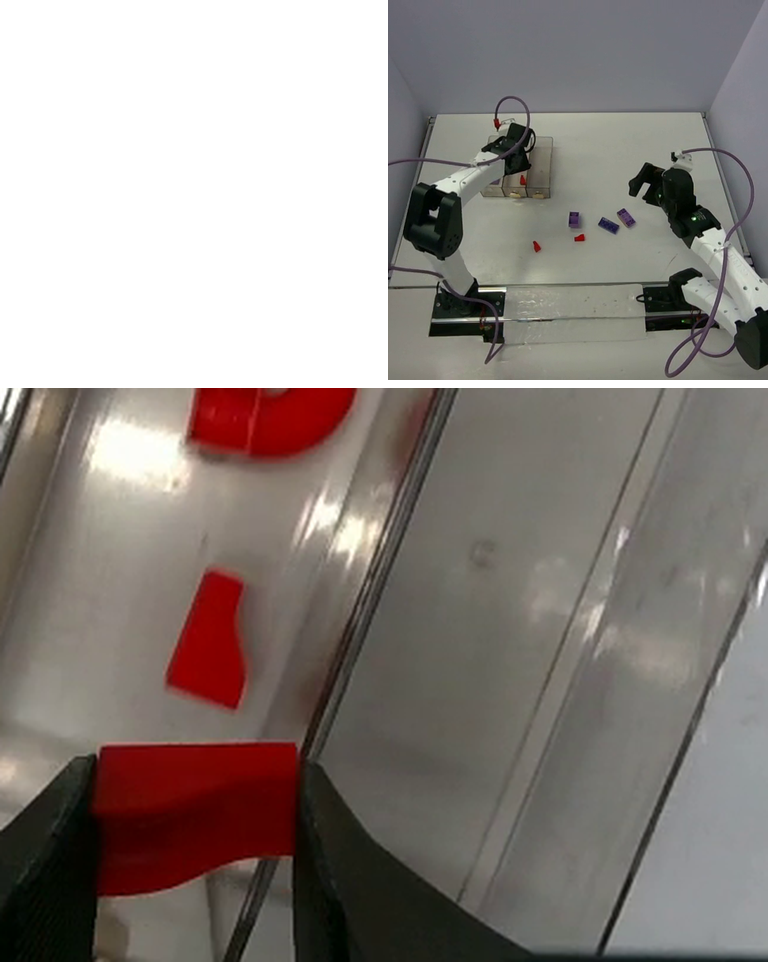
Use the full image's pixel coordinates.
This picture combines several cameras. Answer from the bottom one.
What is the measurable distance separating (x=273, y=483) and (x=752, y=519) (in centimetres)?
11.1

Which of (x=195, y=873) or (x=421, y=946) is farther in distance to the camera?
(x=195, y=873)

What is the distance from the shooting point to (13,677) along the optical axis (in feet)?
0.761

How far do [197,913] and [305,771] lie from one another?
96mm

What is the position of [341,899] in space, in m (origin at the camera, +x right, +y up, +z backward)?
(-0.004, -0.022, -0.091)

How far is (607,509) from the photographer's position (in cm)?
25.9

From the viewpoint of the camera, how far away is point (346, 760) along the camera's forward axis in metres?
0.254

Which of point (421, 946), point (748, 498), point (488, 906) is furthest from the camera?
point (488, 906)

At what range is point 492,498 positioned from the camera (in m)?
0.251

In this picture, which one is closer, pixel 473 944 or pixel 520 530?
pixel 473 944

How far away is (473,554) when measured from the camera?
252 mm

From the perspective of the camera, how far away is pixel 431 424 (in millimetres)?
188

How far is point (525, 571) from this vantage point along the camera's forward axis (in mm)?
256

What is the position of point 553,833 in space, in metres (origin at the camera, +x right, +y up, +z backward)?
(0.047, -0.045, -0.272)

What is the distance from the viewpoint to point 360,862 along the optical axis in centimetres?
10.3

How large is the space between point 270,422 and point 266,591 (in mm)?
45

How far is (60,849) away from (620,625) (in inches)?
7.55

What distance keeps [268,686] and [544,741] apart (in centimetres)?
7.8

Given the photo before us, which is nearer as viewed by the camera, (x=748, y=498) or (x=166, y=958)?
(x=166, y=958)

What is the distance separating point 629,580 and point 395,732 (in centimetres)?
7.6

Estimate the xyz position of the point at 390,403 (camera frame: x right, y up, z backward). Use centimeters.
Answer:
(0.1, 7.0, -24.1)

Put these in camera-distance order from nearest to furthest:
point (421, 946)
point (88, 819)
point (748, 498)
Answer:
point (421, 946) → point (88, 819) → point (748, 498)

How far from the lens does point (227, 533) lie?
0.237 meters
